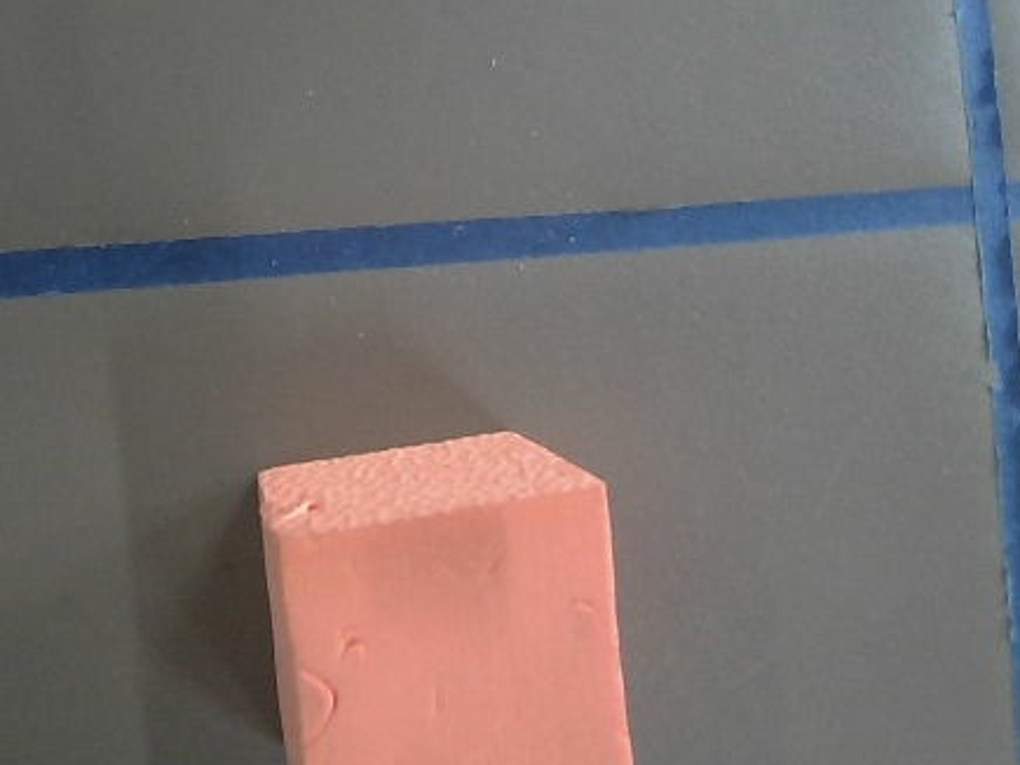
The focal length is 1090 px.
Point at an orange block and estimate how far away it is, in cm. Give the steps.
Location: (442, 585)
Edges: (274, 646), (613, 612)
Apparent size = √((613 - 274)² + (646 - 612)²) = 341 px
Physical size ≈ 5.9 cm
Distance = focal length × physical size / apparent size = 1090 × 5.9 / 341 = 18.9 cm
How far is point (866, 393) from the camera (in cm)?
26.7
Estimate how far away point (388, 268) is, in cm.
24.5
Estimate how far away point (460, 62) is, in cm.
24.9
